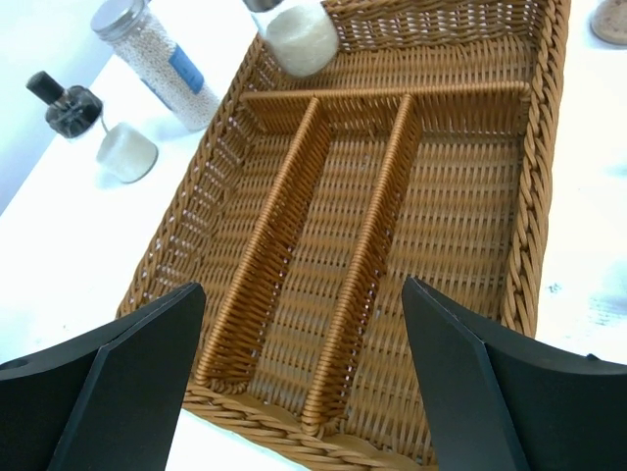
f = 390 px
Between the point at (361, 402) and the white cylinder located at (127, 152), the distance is 38.8cm.
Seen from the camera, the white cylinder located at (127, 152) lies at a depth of 45.9cm.
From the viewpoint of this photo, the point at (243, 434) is 22.9cm away.
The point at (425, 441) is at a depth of 23.9cm.
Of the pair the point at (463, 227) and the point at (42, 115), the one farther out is the point at (42, 115).
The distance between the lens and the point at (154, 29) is 38.9cm.
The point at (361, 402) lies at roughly 26.1cm from the camera.
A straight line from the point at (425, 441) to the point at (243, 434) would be 11.3cm long.
